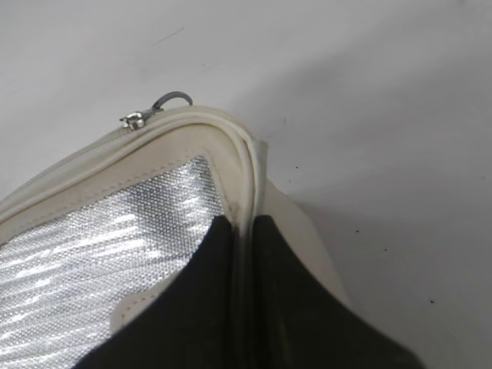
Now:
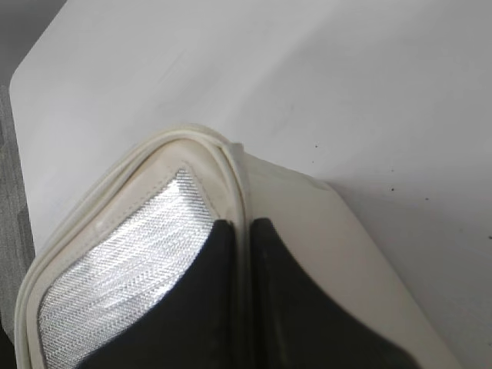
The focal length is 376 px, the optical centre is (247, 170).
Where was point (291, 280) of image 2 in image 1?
on the gripper
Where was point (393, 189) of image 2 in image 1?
[376, 240]
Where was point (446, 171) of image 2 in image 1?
[432, 240]
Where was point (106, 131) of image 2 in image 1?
[86, 69]
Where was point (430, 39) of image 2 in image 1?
[457, 113]
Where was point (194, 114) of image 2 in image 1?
[194, 90]
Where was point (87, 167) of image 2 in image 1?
[49, 99]
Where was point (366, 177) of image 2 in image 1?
[354, 220]
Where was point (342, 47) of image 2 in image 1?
[371, 85]
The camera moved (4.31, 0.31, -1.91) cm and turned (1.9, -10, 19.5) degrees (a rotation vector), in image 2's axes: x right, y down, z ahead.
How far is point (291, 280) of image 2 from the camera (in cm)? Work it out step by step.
Same point in image 1: it moves with the camera, so can't triangulate
Depth by eye ≈ 8.2 cm
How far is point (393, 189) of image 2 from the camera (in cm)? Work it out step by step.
Same point in image 1: (376, 240)
Lens distortion: small
Corrected for the turn = (376, 240) rotated by (-1.9, 10, -19.5) degrees = (475, 196)
Shift in x = 475 - 393 = 82 px
Pixels from centre = 475 - 247 = 228 px
Depth = (focal length * move right - pixels from centre * move ahead) / shift = (376 * 4.31 - 228 * (-1.91)) / 82 = (1620.56 - (-435.48)) / 82 = 2056.04 / 82 = 25.1 cm
